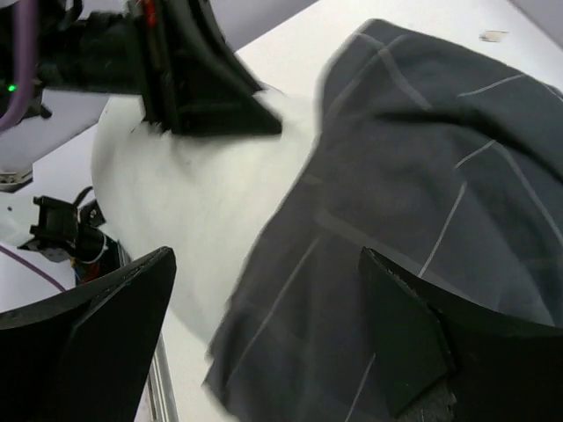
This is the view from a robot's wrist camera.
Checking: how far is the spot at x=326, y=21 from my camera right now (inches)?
Depth: 24.6 in.
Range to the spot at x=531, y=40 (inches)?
I'd estimate 18.9 in.
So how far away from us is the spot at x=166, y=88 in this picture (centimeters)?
Somewhere near 24.4 cm.
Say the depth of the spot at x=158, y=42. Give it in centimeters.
Roughly 22.7 cm.
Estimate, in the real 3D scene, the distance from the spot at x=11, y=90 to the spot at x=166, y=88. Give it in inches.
Close to 4.6 in.
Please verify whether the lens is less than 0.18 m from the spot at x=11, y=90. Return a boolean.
False
